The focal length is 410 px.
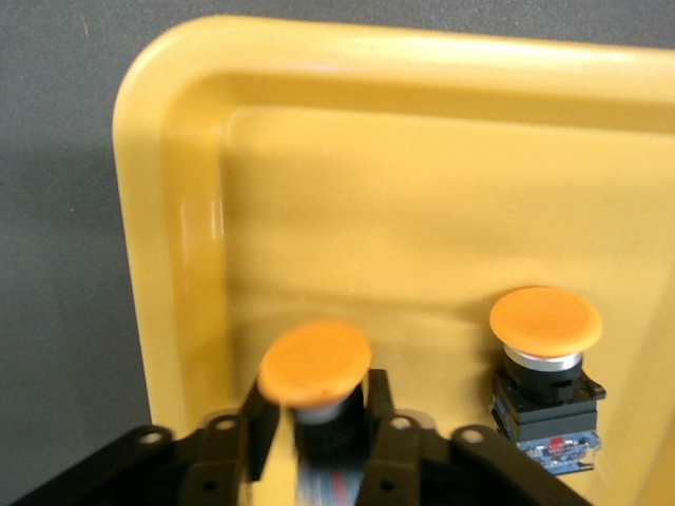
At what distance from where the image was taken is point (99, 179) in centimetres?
16.0

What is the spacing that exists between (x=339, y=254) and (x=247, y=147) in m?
0.06

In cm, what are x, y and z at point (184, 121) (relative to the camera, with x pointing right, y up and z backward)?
(-4.8, 4.1, -12.5)

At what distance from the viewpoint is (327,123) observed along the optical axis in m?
0.15

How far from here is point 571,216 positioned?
164mm

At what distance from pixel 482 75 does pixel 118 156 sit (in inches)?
4.33

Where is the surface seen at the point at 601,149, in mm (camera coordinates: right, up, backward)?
(100, 41, -155)

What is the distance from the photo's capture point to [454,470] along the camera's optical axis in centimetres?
10.3

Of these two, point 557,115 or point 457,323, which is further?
point 457,323

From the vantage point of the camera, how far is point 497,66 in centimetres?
11.7

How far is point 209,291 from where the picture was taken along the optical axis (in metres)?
0.16

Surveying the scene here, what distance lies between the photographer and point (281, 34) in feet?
0.37

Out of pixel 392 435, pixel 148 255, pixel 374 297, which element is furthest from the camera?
pixel 374 297

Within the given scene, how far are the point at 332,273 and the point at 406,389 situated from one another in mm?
70

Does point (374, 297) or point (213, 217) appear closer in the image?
point (213, 217)

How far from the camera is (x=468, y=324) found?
182mm

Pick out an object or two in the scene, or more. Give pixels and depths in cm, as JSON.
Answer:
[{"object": "yellow button", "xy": [314, 365], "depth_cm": 14.0}]
